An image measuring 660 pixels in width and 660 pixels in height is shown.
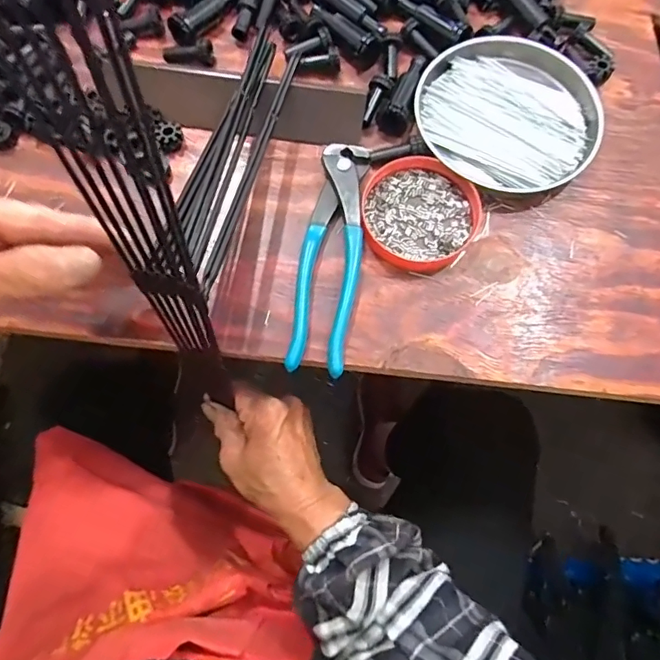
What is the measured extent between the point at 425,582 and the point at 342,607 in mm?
61

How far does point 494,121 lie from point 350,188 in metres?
0.128

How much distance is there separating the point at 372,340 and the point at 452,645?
0.616ft

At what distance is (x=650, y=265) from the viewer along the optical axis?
1.167ft

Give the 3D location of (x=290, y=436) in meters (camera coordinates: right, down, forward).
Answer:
(-0.029, 0.077, 0.368)

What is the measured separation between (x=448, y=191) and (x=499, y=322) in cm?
10.2

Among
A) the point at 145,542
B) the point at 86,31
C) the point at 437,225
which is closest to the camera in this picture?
the point at 437,225

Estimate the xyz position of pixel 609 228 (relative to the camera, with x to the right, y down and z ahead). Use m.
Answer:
(0.201, -0.073, 0.365)

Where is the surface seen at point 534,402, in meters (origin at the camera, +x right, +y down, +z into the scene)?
(0.450, 0.159, 1.119)

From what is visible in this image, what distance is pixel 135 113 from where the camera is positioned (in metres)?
0.373

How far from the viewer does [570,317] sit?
34.7 cm

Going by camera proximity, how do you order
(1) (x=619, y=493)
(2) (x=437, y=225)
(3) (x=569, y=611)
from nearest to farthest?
(2) (x=437, y=225) → (3) (x=569, y=611) → (1) (x=619, y=493)

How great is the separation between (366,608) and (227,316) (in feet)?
0.663

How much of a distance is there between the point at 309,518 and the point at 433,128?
0.298 m

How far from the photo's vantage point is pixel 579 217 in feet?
1.207

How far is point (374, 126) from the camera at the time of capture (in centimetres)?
38.7

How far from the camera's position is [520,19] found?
40.8 cm

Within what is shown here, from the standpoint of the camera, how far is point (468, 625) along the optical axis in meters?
0.324

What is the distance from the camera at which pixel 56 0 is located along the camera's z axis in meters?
0.413

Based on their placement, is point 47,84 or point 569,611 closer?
point 47,84

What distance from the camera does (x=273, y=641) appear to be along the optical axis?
1.246 feet

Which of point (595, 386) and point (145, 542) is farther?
point (145, 542)

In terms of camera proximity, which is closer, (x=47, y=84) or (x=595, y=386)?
(x=595, y=386)
